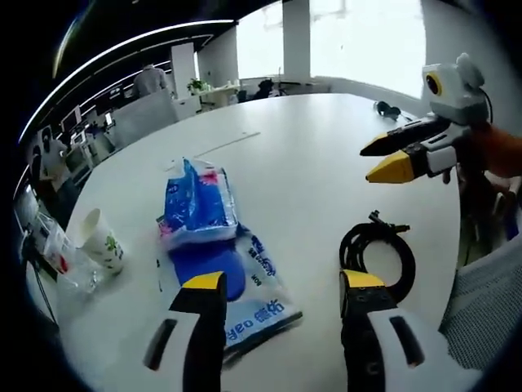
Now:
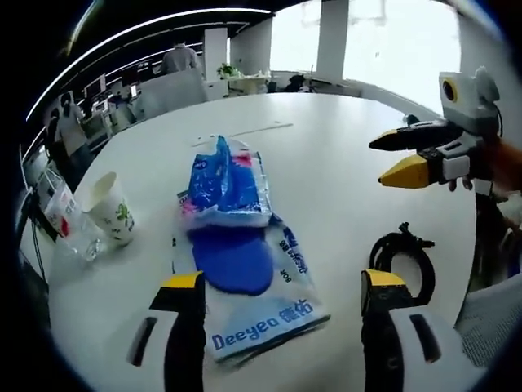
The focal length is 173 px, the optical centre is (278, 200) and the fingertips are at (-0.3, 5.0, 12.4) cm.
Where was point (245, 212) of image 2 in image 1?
[213, 228]
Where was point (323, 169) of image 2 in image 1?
[291, 172]
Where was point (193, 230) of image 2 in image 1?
[172, 250]
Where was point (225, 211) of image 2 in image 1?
[194, 229]
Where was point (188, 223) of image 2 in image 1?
[166, 245]
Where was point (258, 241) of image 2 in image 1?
[228, 252]
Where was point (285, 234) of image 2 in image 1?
[252, 242]
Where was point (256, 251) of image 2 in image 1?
[228, 261]
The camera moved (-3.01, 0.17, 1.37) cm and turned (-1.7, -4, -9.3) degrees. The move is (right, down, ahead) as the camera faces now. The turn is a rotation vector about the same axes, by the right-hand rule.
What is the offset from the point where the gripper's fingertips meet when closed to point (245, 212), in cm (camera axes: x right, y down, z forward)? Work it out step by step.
Same point in image 1: (213, 228)
Lens distortion: too large to triangulate
Depth by eye ≈ 16.8 cm
Right of the camera = (x - centre x) × depth / focal length = (245 - 278) × 16.8 / 173 = -3.2 cm
Down from the camera = (y - centre y) × depth / focal length = (212 - 200) × 16.8 / 173 = 1.2 cm
Offset = (right, down, depth) - fingertips = (-3.2, 1.2, 16.8) - (-0.3, 5.0, 12.4) = (-2.9, -3.8, 4.4) cm
If I closed now, would that point be between the fingertips? no
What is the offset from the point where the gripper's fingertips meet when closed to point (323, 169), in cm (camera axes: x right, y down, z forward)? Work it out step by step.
Same point in image 1: (291, 172)
Lens distortion: too large to triangulate
Depth by eye ≈ 30.4 cm
Right of the camera ≈ 8.2 cm
Down from the camera ≈ -5.7 cm
Offset = (right, down, depth) - fingertips = (8.2, -5.7, 30.4) - (-0.3, 5.0, 12.4) = (8.5, -10.7, 18.0) cm
If I closed now, would that point be between the fingertips? no
